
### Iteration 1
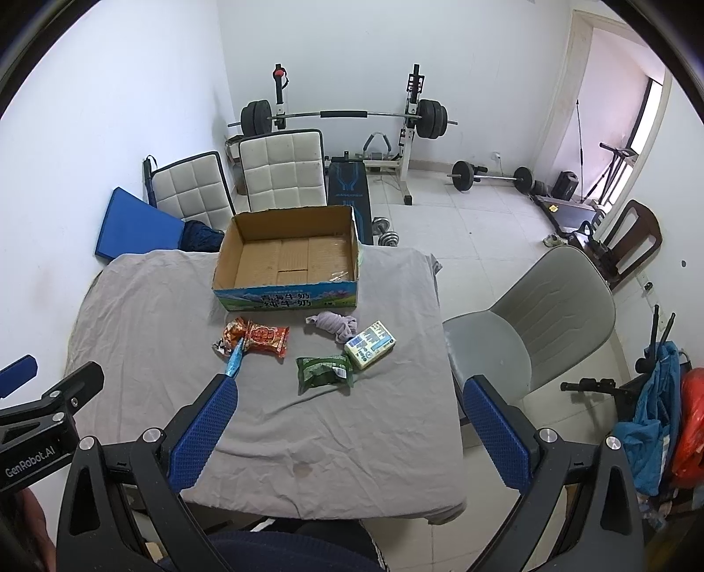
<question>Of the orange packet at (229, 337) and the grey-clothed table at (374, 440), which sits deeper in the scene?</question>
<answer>The orange packet.</answer>

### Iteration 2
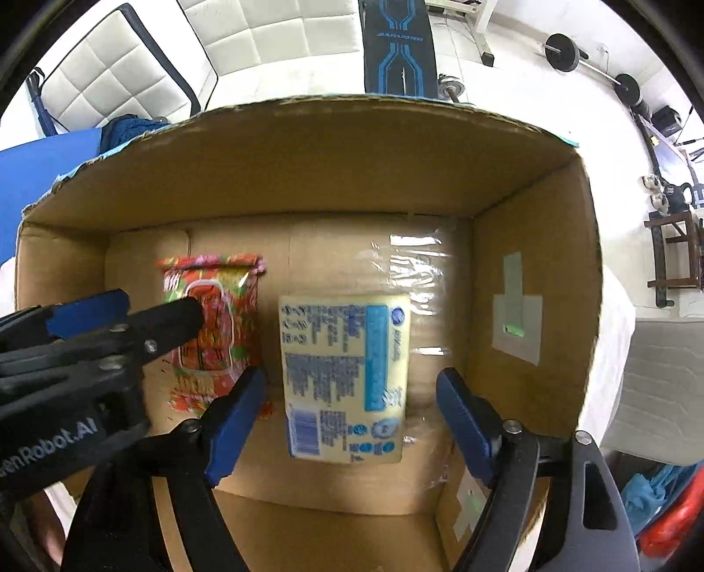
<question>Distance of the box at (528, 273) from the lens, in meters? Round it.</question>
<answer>0.11 m.</answer>

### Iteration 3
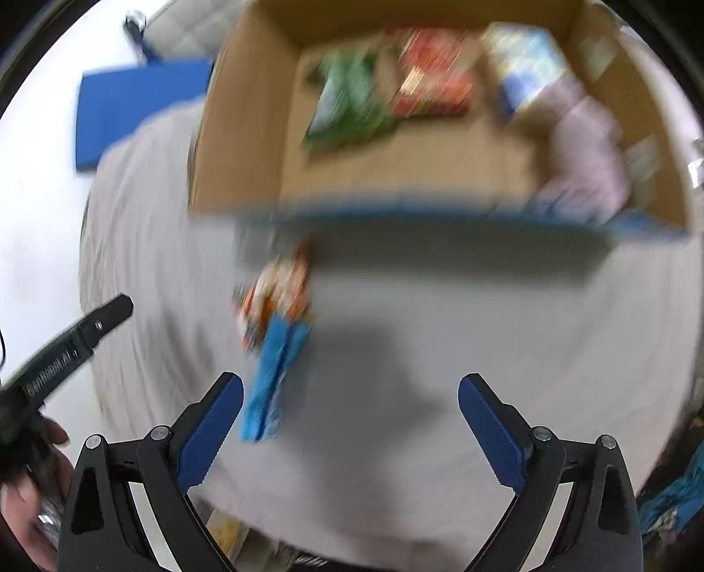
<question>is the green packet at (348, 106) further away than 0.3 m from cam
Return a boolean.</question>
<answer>False</answer>
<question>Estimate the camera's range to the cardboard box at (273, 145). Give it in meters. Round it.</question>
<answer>0.23 m.</answer>
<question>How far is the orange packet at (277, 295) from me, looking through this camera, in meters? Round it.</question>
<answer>0.25 m.</answer>
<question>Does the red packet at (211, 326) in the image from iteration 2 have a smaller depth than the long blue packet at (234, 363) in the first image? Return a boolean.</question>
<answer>True</answer>
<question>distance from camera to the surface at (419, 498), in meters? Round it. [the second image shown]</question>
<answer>0.18 m.</answer>
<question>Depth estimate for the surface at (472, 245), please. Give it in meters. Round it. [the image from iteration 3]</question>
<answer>0.20 m.</answer>
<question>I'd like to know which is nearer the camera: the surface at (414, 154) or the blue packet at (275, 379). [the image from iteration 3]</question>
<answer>The surface at (414, 154).</answer>
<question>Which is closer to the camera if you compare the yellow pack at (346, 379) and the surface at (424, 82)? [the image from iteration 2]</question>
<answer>The yellow pack at (346, 379).</answer>
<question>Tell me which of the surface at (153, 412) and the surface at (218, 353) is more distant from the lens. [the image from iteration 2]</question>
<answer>The surface at (153, 412).</answer>
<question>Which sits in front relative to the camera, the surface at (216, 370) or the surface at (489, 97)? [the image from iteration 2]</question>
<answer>The surface at (216, 370).</answer>
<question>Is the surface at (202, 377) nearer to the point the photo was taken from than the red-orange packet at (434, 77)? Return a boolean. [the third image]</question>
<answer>False</answer>
